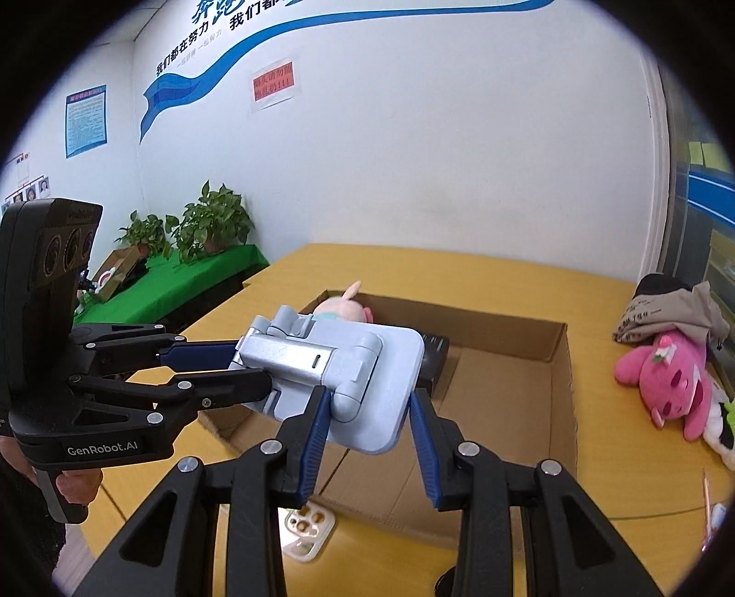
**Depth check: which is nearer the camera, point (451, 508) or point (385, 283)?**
point (451, 508)

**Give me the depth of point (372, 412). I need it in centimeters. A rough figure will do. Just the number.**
12

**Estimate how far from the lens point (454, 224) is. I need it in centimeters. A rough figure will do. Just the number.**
88

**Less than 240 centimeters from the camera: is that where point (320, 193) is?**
Yep

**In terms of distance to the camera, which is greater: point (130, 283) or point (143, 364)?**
point (130, 283)

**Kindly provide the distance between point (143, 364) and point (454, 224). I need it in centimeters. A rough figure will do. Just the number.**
92

